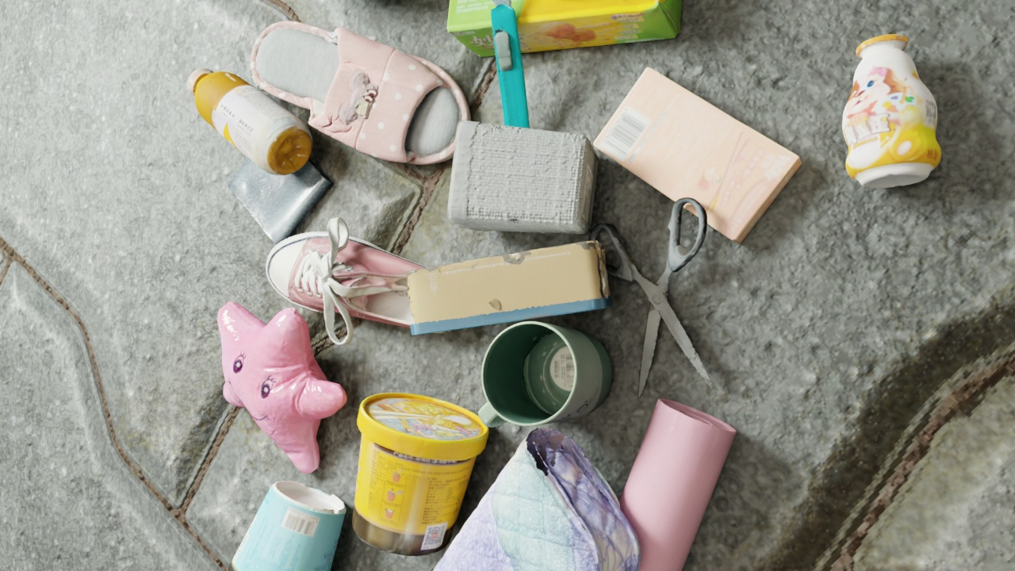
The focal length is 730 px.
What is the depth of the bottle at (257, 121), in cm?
81.6
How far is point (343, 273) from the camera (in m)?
0.69
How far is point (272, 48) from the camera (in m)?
0.81
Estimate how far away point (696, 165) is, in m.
0.61
